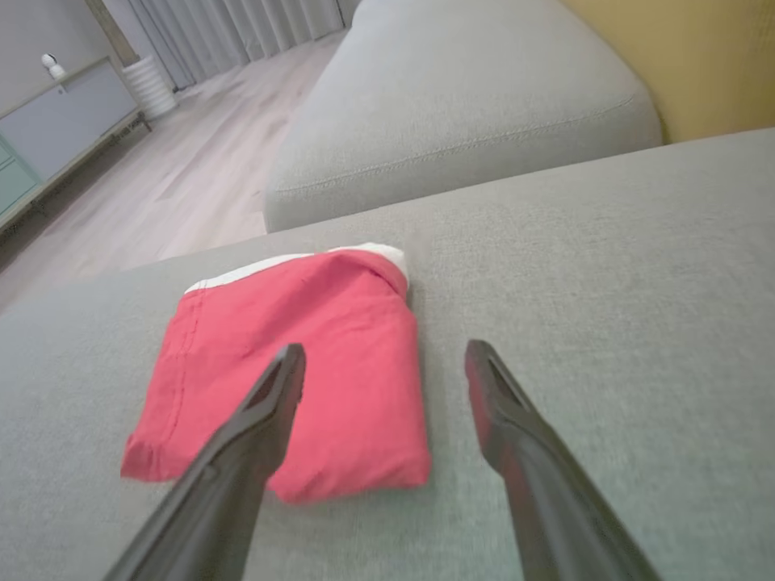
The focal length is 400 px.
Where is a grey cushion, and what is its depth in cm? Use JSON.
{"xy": [477, 91], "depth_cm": 54.4}
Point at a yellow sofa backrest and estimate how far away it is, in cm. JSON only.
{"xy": [746, 63], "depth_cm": 36.7}
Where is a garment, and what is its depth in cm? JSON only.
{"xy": [323, 301], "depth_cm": 23.4}
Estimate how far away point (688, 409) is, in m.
0.173
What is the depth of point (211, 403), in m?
0.209
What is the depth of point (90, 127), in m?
2.303
